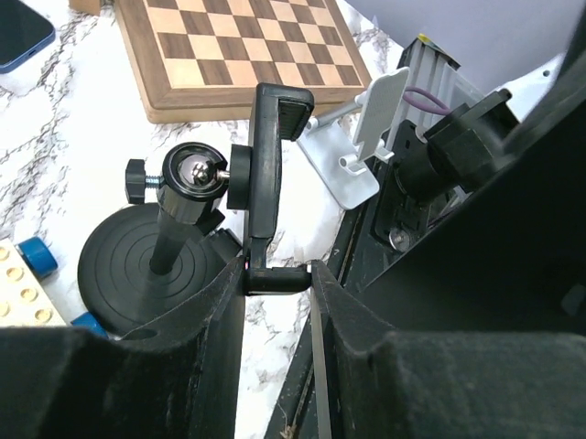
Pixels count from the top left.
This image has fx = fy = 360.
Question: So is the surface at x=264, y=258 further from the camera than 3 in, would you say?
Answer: Yes.

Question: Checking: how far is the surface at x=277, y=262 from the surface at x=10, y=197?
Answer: Roughly 8.6 in.

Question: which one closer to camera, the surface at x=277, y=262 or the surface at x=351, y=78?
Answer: The surface at x=277, y=262.

